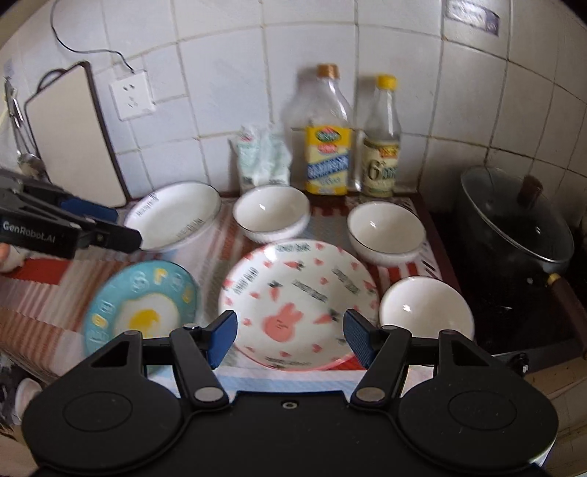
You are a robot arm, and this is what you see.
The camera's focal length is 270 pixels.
Along the optical axis, what's the offset from the surface at (x=442, y=297) to the cutting board at (x=73, y=139), in centimetres? Answer in JSON.
=> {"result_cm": 13.7}
